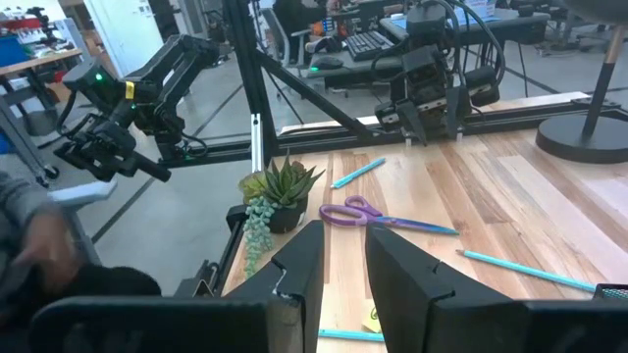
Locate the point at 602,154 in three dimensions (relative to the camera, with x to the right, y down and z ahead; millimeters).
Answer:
(477, -39, 524)

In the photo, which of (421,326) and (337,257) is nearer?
(421,326)

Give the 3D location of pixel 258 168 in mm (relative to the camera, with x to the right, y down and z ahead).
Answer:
(-117, -20, 657)

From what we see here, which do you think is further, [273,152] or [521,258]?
[273,152]

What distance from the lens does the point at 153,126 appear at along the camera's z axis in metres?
0.70

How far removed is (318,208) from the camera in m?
0.55

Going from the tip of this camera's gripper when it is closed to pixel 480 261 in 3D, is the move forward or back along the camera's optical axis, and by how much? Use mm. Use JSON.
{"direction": "forward", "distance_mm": 288}

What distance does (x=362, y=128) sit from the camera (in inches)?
27.69

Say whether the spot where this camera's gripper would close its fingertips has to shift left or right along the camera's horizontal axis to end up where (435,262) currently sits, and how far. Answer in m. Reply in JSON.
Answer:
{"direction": "right", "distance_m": 0.017}

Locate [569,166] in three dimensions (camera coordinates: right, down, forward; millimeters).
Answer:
(435, -20, 539)

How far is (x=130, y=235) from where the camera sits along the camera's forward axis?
1873mm

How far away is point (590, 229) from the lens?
413 mm

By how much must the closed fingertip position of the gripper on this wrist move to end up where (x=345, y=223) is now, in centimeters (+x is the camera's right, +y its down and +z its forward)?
(3.6, 5.1, 38.3)

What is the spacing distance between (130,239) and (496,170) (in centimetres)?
193.1

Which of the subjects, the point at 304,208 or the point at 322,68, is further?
the point at 322,68

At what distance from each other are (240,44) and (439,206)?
0.47 meters

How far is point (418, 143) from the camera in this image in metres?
0.69

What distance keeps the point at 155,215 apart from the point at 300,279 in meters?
2.21

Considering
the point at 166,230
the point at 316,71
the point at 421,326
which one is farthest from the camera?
the point at 166,230

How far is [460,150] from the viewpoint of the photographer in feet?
2.10

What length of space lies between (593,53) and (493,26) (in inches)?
148.00

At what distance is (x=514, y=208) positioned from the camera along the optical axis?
469 mm

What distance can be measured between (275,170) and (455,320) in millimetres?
428

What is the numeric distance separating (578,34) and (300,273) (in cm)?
536.4

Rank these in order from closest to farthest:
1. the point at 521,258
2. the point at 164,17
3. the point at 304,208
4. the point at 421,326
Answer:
the point at 421,326
the point at 521,258
the point at 304,208
the point at 164,17

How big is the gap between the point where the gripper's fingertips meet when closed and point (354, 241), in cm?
36.2

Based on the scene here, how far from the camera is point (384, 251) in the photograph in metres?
0.09
